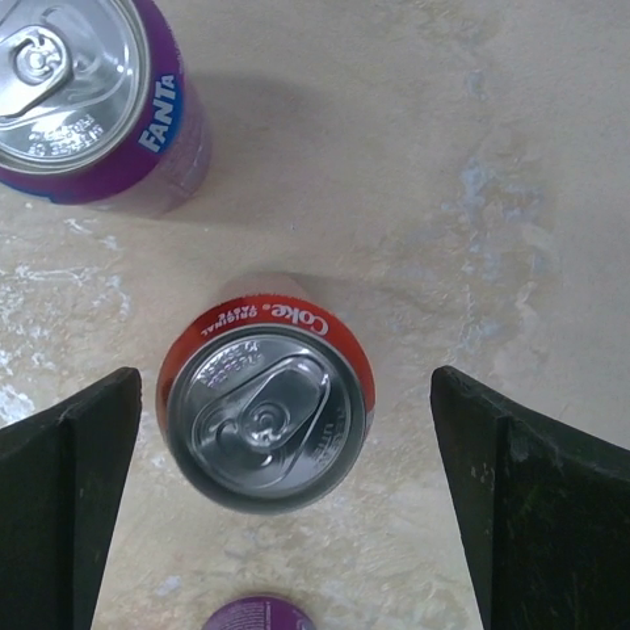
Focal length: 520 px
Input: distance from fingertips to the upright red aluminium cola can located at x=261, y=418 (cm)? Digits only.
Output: 1.7
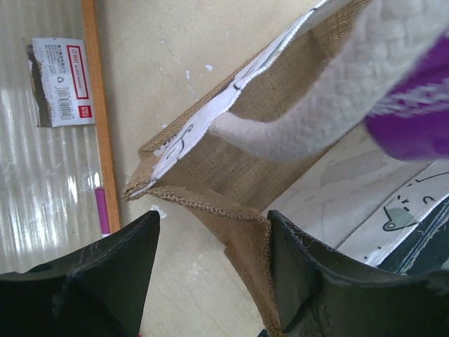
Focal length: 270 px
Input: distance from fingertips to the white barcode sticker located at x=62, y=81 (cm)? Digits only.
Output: 17.3
